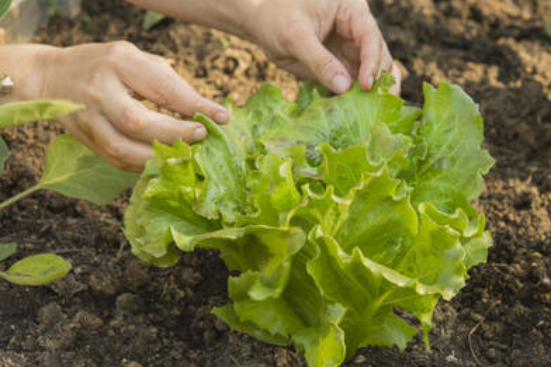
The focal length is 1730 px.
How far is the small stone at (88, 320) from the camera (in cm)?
124.7
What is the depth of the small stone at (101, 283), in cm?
127.8
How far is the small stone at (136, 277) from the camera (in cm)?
128.5
